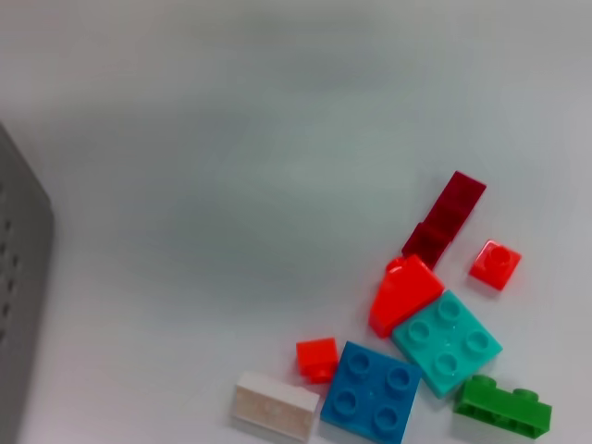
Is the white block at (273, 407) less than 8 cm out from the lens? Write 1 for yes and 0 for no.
0
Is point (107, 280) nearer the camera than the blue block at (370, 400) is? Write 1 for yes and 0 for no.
0
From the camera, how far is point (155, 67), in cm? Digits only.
31.5
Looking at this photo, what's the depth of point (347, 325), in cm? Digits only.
23.6
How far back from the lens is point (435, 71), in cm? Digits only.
30.3
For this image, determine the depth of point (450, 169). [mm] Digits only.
272
